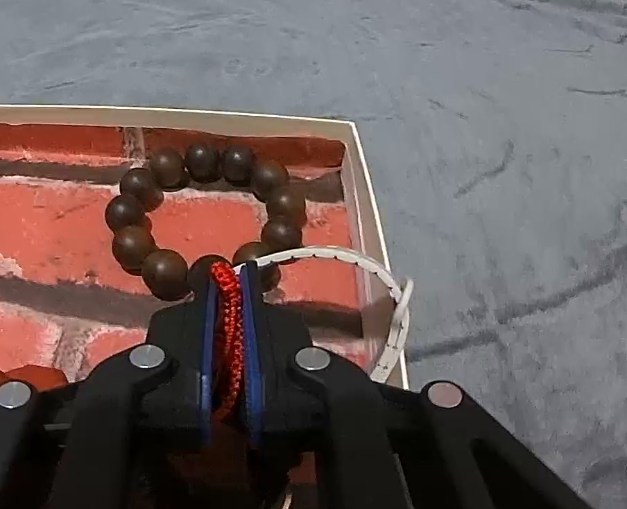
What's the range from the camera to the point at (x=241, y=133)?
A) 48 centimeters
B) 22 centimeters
B
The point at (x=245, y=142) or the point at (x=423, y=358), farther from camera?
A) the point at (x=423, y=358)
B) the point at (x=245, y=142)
B
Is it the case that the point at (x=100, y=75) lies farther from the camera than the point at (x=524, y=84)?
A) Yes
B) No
B
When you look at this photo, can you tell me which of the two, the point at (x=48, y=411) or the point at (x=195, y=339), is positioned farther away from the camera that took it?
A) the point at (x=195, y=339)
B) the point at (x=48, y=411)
A
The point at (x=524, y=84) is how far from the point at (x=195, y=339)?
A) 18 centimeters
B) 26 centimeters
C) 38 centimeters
C
